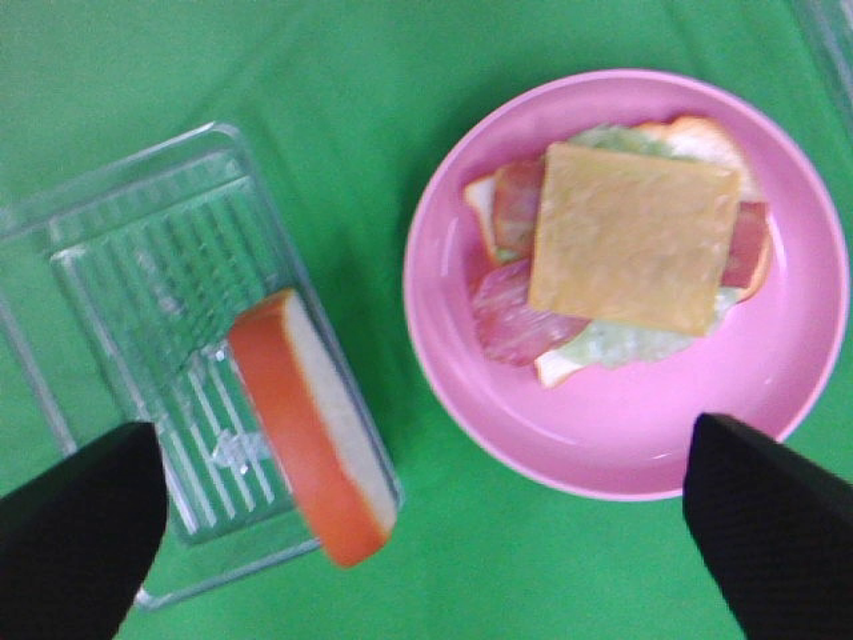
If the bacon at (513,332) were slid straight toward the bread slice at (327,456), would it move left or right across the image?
left
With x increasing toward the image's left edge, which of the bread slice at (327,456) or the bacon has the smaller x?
the bacon
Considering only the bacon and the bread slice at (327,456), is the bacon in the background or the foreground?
the background
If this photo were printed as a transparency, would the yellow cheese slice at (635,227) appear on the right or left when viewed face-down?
left
